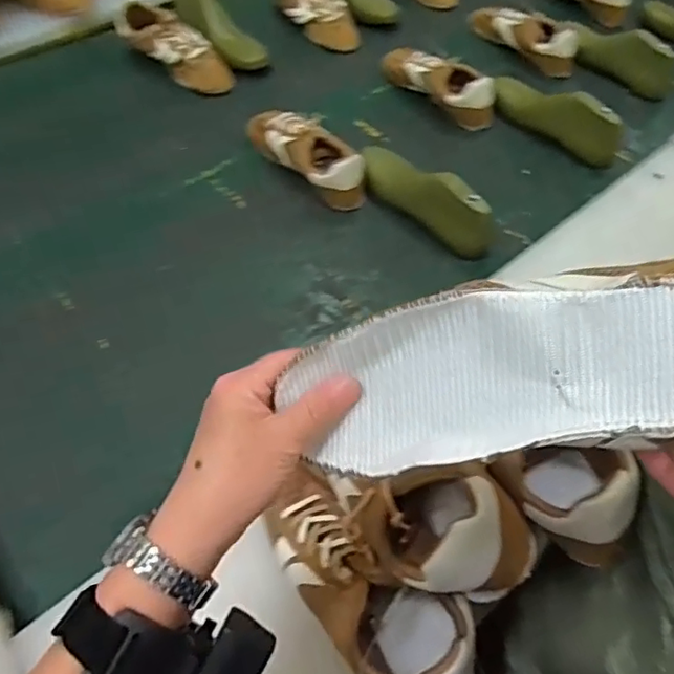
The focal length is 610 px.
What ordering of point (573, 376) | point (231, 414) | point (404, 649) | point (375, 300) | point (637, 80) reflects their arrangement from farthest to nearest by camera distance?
1. point (637, 80)
2. point (375, 300)
3. point (404, 649)
4. point (231, 414)
5. point (573, 376)

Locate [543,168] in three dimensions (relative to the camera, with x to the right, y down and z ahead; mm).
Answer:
(317, -259, 911)

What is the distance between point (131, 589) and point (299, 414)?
109mm

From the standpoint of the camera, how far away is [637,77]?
1.003m

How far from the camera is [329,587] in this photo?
0.474 meters

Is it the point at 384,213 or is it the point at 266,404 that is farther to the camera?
the point at 384,213

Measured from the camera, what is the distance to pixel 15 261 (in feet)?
2.529

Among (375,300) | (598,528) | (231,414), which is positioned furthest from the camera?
(375,300)

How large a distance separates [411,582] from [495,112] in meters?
0.765

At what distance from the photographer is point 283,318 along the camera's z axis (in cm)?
74.1

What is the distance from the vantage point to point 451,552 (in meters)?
0.423

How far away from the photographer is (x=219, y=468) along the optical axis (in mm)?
305

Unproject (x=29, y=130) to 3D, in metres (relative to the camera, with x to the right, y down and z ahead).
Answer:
(-0.461, -0.312, 0.930)

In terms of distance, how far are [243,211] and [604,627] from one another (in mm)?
633

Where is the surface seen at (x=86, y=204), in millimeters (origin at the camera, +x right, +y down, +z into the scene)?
(-338, -180, 838)

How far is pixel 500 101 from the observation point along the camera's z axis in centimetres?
95.3

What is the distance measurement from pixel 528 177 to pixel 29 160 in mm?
732

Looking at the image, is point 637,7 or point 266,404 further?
point 637,7

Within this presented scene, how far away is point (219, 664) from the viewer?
31.0cm

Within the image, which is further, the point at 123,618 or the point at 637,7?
the point at 637,7

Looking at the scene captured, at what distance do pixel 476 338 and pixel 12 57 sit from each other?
1070mm

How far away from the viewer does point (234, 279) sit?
770mm
